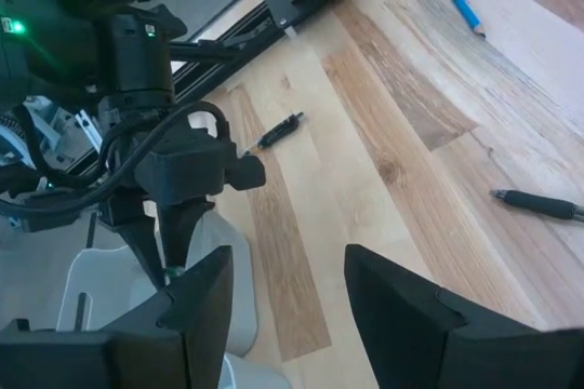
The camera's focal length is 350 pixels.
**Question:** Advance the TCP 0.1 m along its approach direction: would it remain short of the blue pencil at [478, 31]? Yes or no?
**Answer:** Yes.

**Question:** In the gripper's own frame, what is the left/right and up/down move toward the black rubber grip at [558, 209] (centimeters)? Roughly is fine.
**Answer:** Right 18 cm, down 3 cm.

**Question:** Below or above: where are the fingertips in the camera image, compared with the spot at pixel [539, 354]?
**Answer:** Above.

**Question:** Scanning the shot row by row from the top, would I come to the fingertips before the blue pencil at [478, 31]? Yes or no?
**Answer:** No.

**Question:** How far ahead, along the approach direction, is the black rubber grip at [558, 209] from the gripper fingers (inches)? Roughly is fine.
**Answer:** About 4 in.

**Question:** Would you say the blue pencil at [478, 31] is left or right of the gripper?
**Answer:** Right.

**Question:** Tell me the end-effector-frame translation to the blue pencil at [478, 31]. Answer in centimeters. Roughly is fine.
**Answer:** Right 19 cm, up 8 cm, forward 25 cm.

